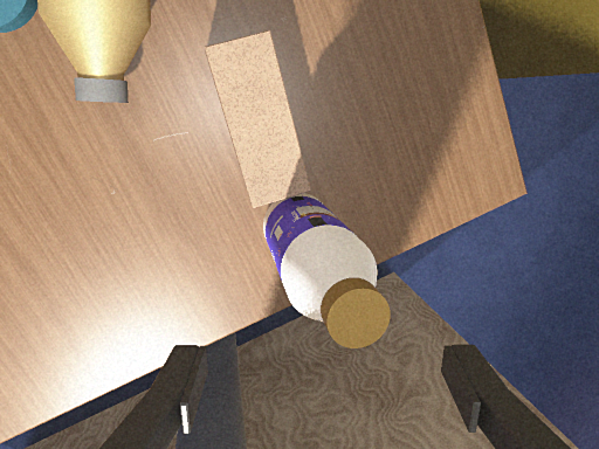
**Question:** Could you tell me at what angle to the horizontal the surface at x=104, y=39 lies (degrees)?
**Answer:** Roughly 35°

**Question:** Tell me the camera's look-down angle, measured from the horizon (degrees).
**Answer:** Roughly 71°

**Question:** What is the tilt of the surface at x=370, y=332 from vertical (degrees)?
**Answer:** Roughly 90°

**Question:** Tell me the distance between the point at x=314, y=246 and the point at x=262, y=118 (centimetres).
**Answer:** Roughly 9.5 centimeters

